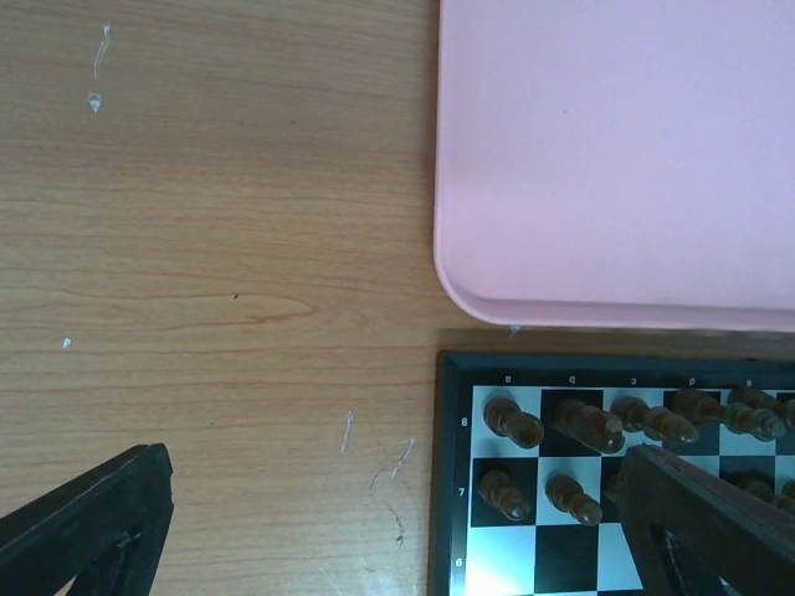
Where along the depth axis is the toppled pawn at (506,421), counting from the camera in inches? Tell me briefly.

Somewhere near 7.9 inches.

How wide should I open the fingers to get around the toppled pawn at (506,421) in inches? Tell me briefly.

That'd be about 0.5 inches.

Estimate how far from the lens the pink tray is. Report lengths in inches. Tell me briefly.

Maybe 9.7 inches.

Can you estimate how far the toppled pawn at (506,421) is from the board at (487,555) in inches? Tell me briefly.

Roughly 2.7 inches in a straight line.

